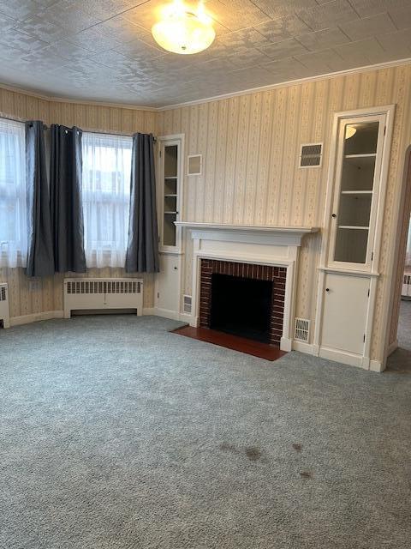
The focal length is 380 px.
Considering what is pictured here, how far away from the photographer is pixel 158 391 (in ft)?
9.59

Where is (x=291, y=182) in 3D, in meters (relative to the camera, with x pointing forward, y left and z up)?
(3.91, -0.89, 0.95)

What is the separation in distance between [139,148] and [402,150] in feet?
9.84

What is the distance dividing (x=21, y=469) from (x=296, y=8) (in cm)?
317

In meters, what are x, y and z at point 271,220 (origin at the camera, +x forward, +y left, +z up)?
(4.08, -0.72, 0.59)

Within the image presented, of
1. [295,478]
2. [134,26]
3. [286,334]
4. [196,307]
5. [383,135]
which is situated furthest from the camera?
[196,307]

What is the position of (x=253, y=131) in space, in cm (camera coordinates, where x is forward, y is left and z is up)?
(412, -53, 155)

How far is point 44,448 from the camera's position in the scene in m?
2.17

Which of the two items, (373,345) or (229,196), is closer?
(373,345)

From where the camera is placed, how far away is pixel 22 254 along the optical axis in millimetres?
4480

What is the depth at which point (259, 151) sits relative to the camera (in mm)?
4094

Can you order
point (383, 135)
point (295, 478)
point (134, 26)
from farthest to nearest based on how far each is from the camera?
point (383, 135) → point (134, 26) → point (295, 478)

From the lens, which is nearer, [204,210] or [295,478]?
[295,478]

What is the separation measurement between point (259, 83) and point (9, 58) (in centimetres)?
236

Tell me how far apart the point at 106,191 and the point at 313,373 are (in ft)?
10.8

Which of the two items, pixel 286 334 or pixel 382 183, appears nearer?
pixel 382 183

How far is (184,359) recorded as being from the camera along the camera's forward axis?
11.8 ft

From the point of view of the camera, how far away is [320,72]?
3.51m

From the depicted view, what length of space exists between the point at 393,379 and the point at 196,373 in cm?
174

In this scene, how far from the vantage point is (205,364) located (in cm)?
352

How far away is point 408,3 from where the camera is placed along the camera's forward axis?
232 centimetres

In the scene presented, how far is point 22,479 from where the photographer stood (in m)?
1.91

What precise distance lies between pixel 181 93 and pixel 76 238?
211 cm
